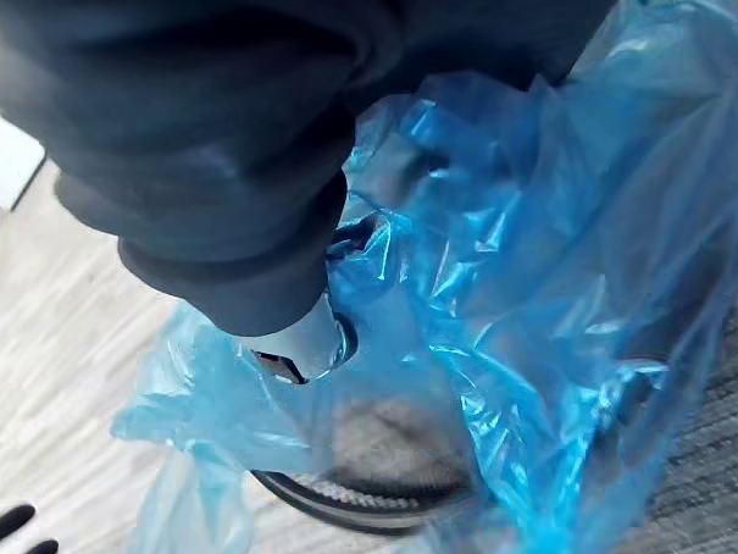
<question>Tell me how far into the scene the point at x=85, y=166 sits, measured from the camera.
(A) 8.7cm
(B) 13.6cm</question>
<answer>(A)</answer>
<question>depth of the point at x=248, y=216
(A) 13.6cm
(B) 6.4cm
(C) 19.7cm
(D) 9.3cm</question>
<answer>(D)</answer>
<question>Let me check the distance from the point at x=268, y=269 to the point at x=111, y=206.
(A) 20.4cm
(B) 12.5cm
(C) 7.6cm
(D) 4.7cm</question>
<answer>(D)</answer>
<question>How far do you reckon the point at x=409, y=5 is from the point at x=647, y=212?
(A) 9.7cm
(B) 13.9cm
(C) 19.9cm
(D) 6.8cm</question>
<answer>(A)</answer>
<question>depth of the point at x=647, y=212
(A) 8.1cm
(B) 5.5cm
(C) 11.8cm</question>
<answer>(C)</answer>
<question>More than 7cm between the camera and the point at x=297, y=258?
(A) Yes
(B) No</question>
<answer>(A)</answer>
<question>Does the point at x=409, y=5 lie beyond 6cm of the camera?
(A) No
(B) Yes</question>
<answer>(B)</answer>
